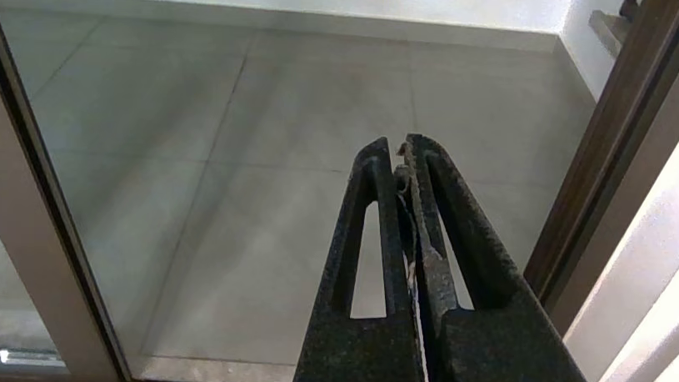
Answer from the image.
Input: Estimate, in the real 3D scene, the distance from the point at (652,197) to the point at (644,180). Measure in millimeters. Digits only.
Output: 26
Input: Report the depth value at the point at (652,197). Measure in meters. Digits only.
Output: 0.590
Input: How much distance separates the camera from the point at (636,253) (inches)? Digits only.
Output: 25.3
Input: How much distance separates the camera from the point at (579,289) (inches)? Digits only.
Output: 30.1
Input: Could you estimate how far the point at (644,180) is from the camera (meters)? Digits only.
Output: 0.580
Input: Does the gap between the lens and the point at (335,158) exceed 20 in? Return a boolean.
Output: True
